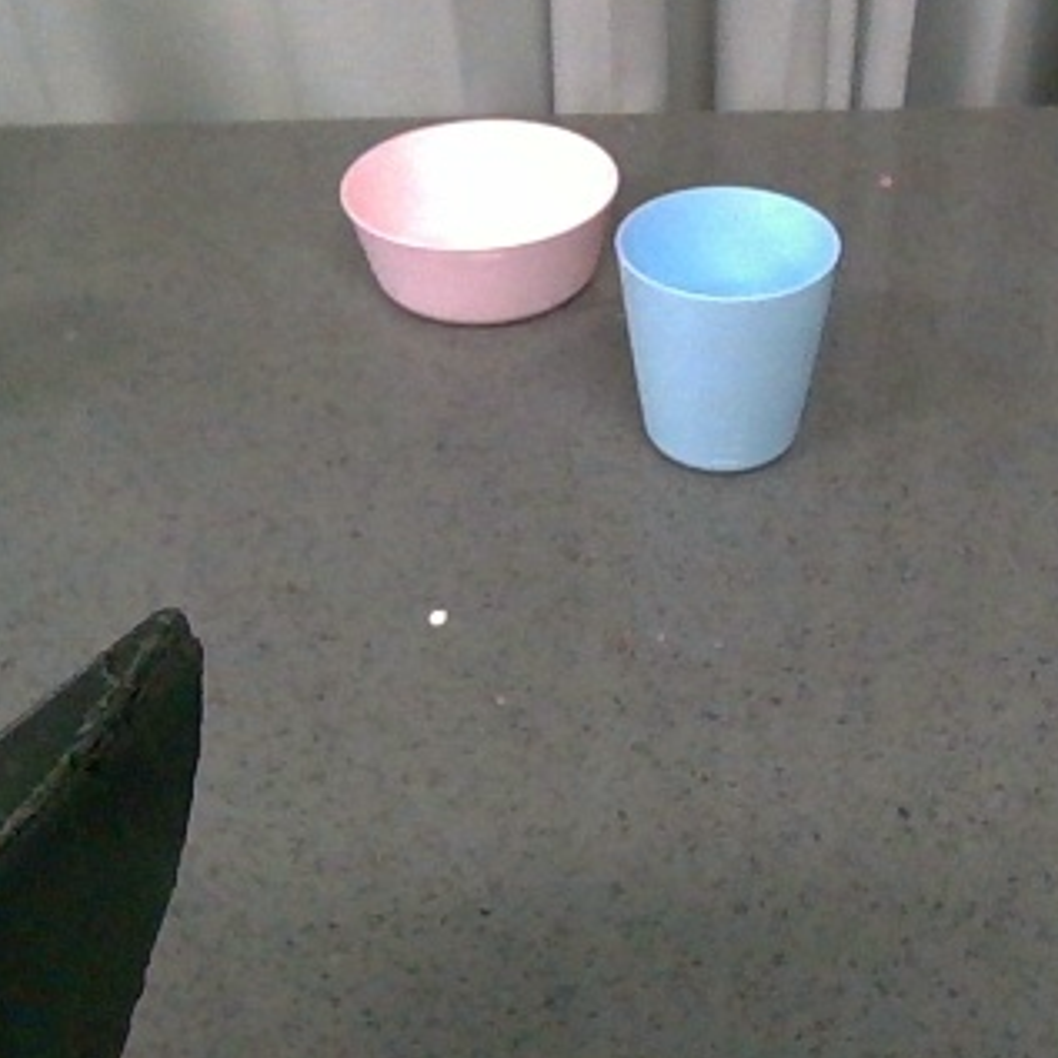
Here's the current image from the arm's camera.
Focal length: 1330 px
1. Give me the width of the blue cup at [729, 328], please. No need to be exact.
65 mm.
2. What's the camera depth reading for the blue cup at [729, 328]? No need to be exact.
432 mm.
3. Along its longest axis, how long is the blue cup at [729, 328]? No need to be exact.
104 mm.
